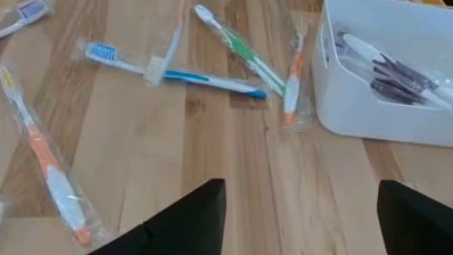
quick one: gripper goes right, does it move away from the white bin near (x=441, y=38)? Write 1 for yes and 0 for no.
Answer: 0
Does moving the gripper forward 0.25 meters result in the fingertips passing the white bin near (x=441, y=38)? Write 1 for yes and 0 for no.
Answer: 0
